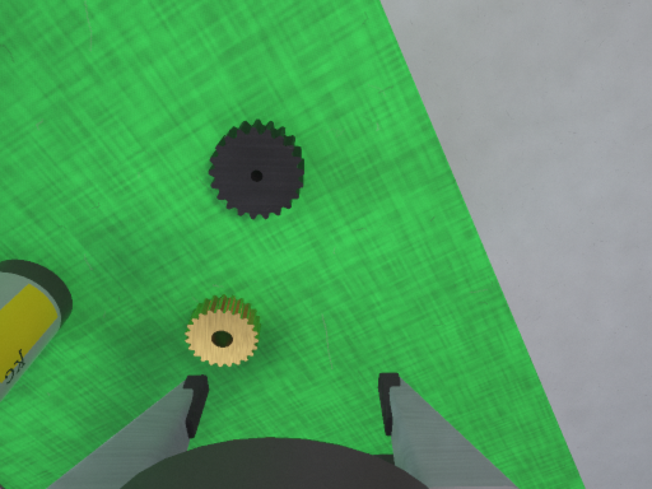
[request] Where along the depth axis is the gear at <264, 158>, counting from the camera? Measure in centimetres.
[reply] Approx. 21 centimetres.
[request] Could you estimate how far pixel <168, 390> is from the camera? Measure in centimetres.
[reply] Approx. 31 centimetres.
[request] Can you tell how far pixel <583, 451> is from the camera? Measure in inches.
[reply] Approx. 61 inches.
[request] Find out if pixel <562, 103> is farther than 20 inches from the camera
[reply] Yes.
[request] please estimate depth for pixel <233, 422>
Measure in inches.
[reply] Approx. 13 inches.
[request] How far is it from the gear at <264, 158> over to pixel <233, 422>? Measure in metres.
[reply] Approx. 0.21 metres.
